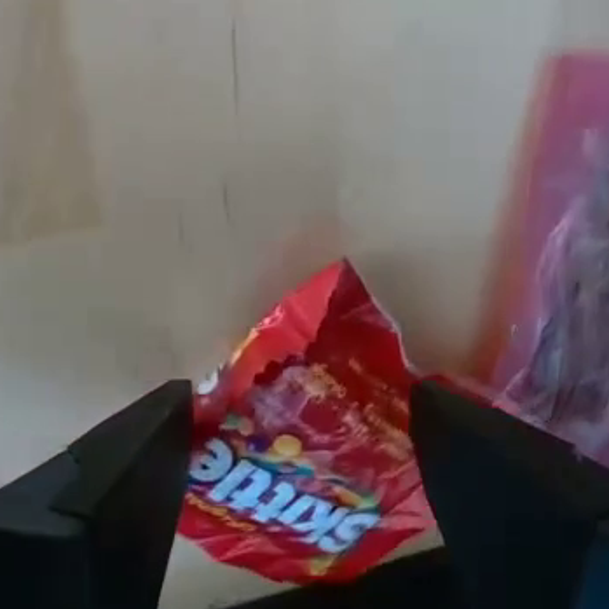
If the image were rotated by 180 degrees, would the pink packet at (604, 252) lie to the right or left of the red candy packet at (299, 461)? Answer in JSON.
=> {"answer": "left"}
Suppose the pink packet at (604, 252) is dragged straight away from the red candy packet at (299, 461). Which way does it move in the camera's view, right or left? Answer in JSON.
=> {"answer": "right"}
